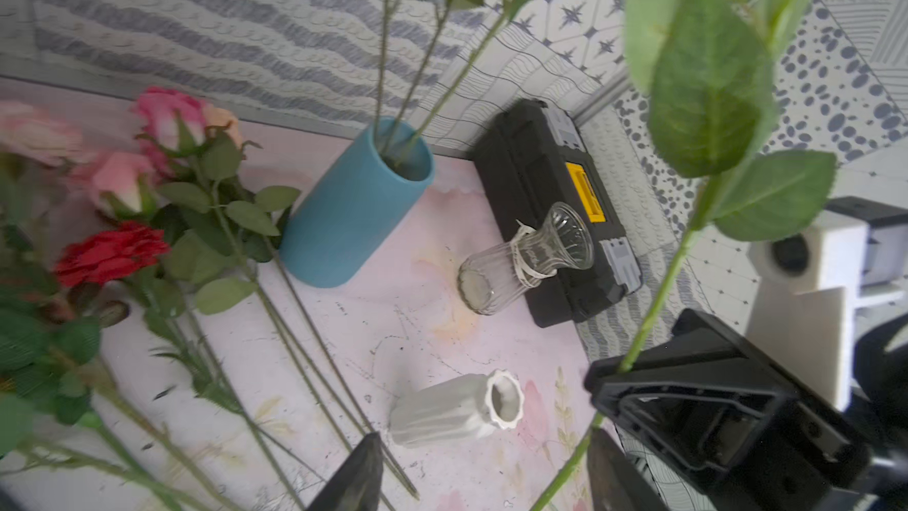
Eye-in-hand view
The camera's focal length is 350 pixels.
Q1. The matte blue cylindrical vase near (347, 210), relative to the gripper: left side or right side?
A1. left

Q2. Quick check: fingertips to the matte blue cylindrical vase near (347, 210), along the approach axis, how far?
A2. 24cm

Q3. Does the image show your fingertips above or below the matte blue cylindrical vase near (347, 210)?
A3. below

